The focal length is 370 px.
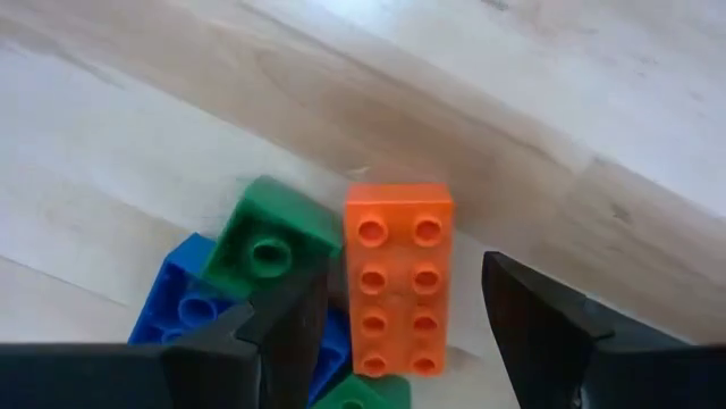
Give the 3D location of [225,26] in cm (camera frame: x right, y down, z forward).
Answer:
(-4.2, -5.4, 10.8)

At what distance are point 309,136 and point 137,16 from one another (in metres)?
0.062

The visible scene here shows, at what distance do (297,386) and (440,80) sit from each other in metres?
0.091

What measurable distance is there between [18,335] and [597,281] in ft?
0.762

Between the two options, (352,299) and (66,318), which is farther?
(66,318)

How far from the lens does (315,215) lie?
120 mm

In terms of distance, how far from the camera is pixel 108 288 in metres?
0.142

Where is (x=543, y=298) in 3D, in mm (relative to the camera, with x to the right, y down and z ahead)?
(36, 18, 73)

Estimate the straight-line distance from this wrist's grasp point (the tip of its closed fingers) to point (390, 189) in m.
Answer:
0.026

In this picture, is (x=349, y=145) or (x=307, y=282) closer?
(x=307, y=282)

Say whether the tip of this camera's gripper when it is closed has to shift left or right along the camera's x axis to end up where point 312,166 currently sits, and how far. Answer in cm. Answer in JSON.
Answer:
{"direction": "left", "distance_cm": 2.8}

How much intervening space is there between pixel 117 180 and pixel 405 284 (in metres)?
0.105

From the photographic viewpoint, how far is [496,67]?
109 millimetres

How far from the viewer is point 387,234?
10.6cm

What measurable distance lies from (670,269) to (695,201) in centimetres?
2.5

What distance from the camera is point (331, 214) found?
0.415 feet

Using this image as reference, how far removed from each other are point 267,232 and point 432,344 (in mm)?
64

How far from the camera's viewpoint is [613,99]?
0.110 metres

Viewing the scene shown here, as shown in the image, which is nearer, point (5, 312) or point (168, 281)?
point (168, 281)

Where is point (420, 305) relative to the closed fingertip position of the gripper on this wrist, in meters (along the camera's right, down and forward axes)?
(0.006, 0.011, 0.004)

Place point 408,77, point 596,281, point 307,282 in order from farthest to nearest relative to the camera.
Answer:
point 596,281, point 408,77, point 307,282

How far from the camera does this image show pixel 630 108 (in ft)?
0.362

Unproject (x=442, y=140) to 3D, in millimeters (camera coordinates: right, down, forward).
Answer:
(24, -22, 117)

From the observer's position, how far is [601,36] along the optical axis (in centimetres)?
10.4

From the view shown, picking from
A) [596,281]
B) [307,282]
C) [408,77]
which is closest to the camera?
[307,282]

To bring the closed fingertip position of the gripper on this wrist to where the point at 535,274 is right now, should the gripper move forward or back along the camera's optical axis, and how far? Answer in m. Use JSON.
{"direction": "back", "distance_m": 0.022}

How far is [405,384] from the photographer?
0.486 ft
